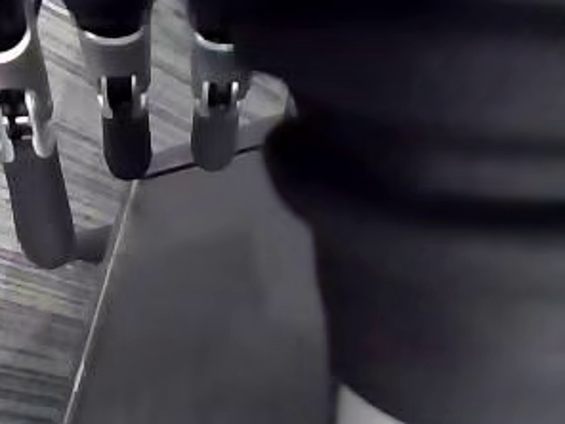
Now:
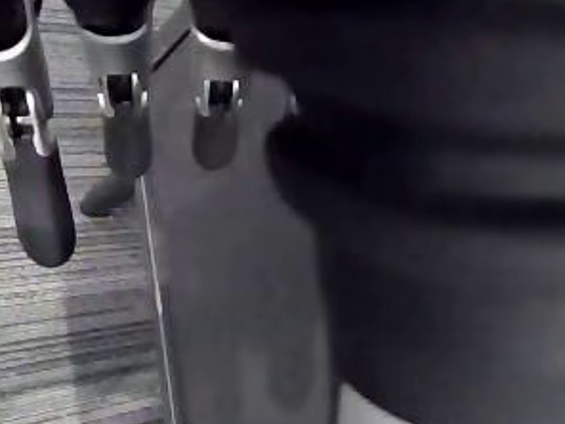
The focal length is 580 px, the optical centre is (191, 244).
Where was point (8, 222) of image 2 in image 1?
out of view
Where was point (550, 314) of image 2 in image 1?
on the gripper
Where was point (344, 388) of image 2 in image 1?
on the gripper
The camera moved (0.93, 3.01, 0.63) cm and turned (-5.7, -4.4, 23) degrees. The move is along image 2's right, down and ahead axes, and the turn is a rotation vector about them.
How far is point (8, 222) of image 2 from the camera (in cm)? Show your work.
Match in image 1: out of view, so can't triangulate
Depth by eye ≈ 59.6 cm
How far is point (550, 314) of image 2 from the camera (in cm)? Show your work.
Match in image 1: it moves with the camera, so can't triangulate
Depth by eye ≈ 6.2 cm
